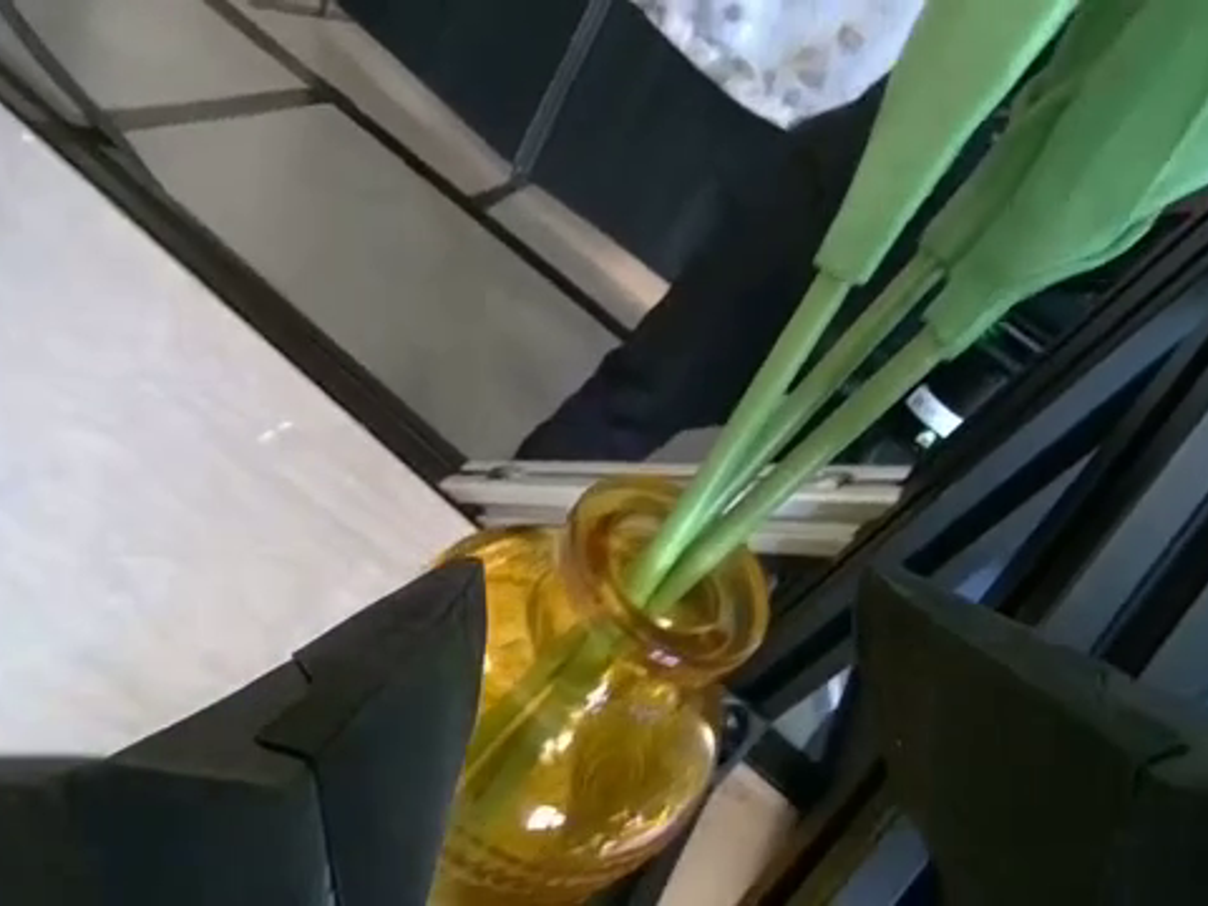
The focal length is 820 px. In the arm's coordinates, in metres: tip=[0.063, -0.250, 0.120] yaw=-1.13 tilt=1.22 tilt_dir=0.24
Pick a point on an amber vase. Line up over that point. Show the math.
Amber vase: pixel (605, 668)
Going straight down, the gripper lands at: (650, 639)
Error right in the image ≈ -0.004 m
Error up in the image ≈ -0.004 m
Image right, in the arm's axes = (cos(yaw), sin(yaw)) = (cos(-1.13), sin(-1.13)) = (0.427, -0.904)
Image up, in the arm's axes = (-sin(yaw), cos(yaw)) = (0.904, 0.427)
Move = error right × image right + error up × image up = -0.004 × (0.427, -0.904) + (-0.004) × (0.904, 0.427) = (-0.005, 0.002) m
Target = tip + move = (0.063, -0.250) + (-0.005, 0.002) = (0.058, -0.248) m
Distance to move = √((-0.005)² + 0.002²) = 0.005 m
Already lined up (within 0.02 m)? 0.005 < 0.02, so yes
